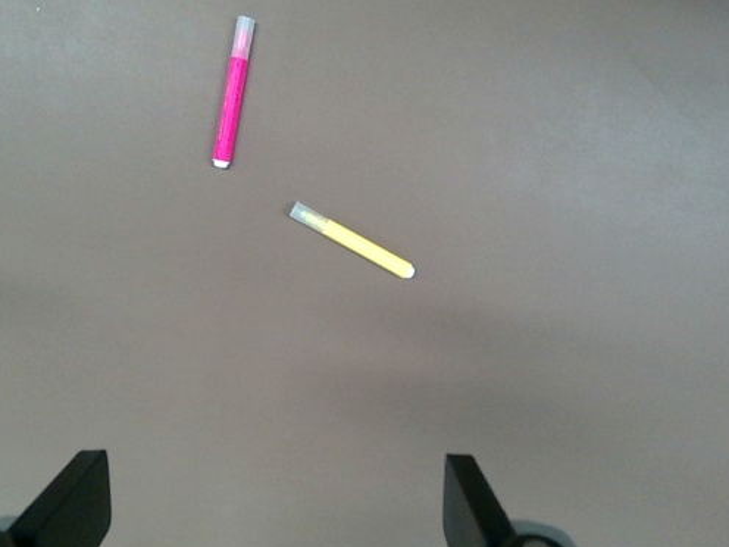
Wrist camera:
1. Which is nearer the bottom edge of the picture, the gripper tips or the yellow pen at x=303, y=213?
the gripper tips
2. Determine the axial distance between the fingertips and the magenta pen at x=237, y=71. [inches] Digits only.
14.5
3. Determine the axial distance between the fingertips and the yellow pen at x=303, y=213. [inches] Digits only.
15.2
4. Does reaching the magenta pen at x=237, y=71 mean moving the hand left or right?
left
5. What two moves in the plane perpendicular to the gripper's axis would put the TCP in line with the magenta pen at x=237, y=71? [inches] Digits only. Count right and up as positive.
[-2.4, 7.4]
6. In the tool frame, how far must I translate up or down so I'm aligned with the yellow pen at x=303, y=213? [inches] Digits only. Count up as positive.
2.4
